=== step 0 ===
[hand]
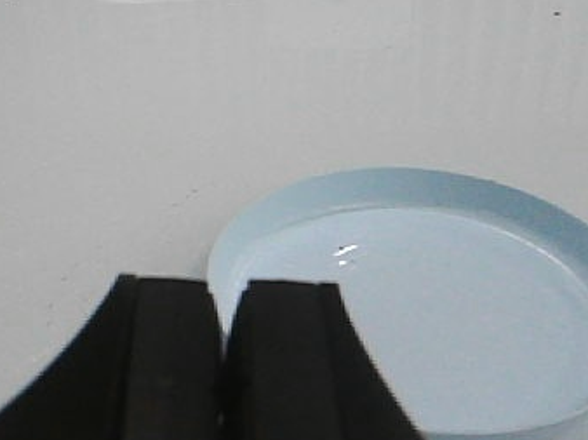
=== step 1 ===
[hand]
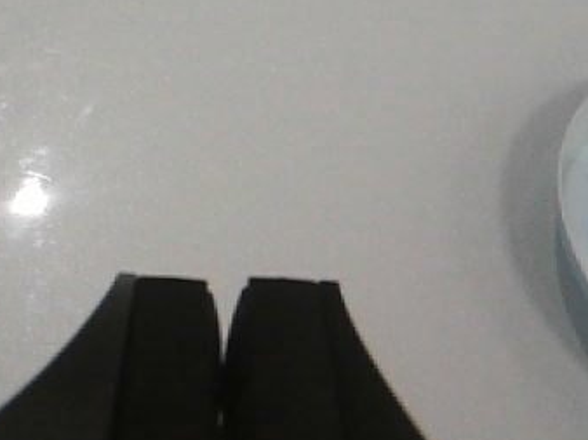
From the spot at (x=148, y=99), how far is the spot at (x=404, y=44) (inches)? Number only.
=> 5.2
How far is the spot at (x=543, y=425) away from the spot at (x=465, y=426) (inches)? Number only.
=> 1.2
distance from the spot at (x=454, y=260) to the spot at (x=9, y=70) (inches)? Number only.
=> 8.4
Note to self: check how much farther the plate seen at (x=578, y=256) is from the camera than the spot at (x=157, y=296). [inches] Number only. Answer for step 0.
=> 12.4
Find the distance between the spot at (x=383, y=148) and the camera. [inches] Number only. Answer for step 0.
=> 20.6
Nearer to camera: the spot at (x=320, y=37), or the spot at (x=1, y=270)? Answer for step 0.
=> spot at (x=1, y=270)
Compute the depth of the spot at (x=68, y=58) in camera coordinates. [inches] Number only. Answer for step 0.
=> 25.5
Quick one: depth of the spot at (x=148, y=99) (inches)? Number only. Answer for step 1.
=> 15.0
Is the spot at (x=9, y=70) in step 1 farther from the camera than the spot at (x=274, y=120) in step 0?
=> no
